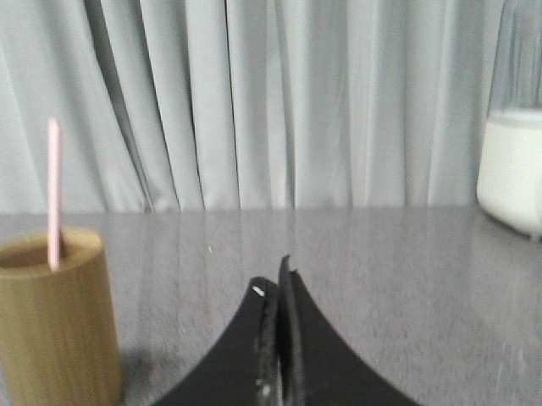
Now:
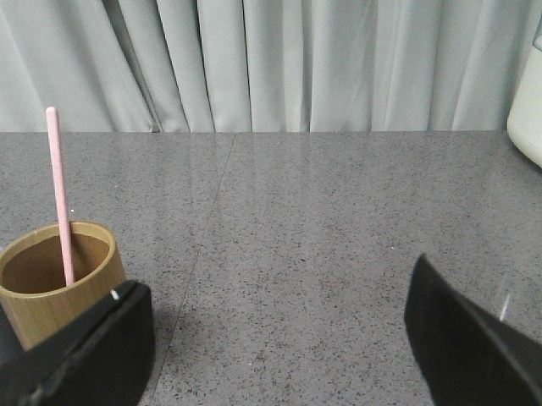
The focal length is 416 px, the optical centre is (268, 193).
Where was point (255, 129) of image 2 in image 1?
[243, 208]
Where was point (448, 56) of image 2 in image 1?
[415, 137]
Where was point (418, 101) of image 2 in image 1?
[394, 178]
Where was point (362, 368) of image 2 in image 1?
hidden
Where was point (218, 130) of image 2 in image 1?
[207, 210]
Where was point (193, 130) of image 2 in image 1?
[183, 210]
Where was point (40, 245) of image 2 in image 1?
[29, 254]
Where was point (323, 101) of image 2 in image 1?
[306, 179]
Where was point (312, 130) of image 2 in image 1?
[297, 208]
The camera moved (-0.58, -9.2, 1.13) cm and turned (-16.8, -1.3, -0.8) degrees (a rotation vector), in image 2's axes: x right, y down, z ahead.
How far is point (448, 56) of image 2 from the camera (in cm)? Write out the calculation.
Match in image 1: (415, 137)
Lens distortion: small
Corrected for the turn = (415, 137) rotated by (16.8, 1.3, 0.8) degrees = (441, 5)
Disparity in y = 5 - 56 = -51 px
Pixels from centre = 5 - 193 = -188 px
Depth = (focal length × move down - pixels from centre × move ahead) / disparity = (416 × (-9.2) - (-188) × 1.13) / (-51) = (-3827.2 - (-212.44)) / (-51) = -3614.76 / (-51) = 70.9 cm
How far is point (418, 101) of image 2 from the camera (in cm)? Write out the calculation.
Match in image 1: (394, 178)
Lens distortion: small
Corrected for the turn = (394, 178) rotated by (16.8, 1.3, 0.8) degrees = (413, 52)
Disparity in y = 52 - 101 = -49 px
Pixels from centre = 52 - 193 = -141 px
Depth = (focal length × move down - pixels from centre × move ahead) / disparity = (416 × (-9.2) - (-141) × 1.13) / (-49) = (-3827.2 - (-159.33)) / (-49) = -3667.87 / (-49) = 74.9 cm
